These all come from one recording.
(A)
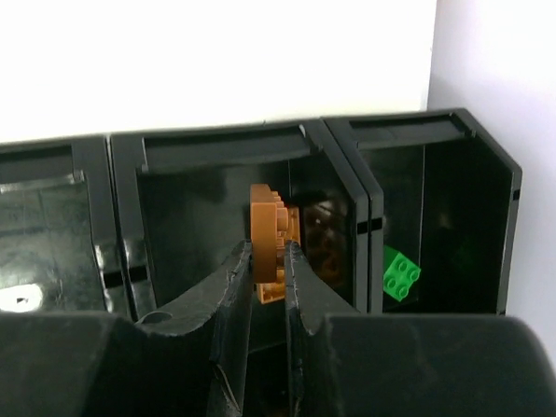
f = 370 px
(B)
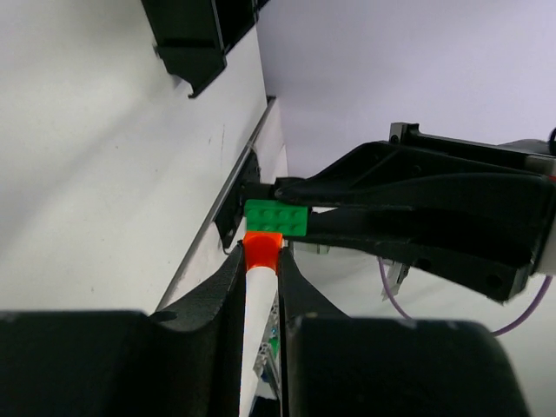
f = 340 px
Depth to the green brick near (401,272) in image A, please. 296 millimeters.
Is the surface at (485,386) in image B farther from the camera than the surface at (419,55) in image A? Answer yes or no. No.
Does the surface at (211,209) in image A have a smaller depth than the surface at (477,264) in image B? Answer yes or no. No.
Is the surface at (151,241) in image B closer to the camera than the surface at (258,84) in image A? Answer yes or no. No.
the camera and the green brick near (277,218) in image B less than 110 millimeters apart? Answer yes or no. No.
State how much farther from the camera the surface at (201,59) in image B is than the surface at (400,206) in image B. 190 millimeters.
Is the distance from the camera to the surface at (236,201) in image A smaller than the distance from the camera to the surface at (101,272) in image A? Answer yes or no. No.
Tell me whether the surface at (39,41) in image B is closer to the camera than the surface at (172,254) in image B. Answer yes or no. Yes.
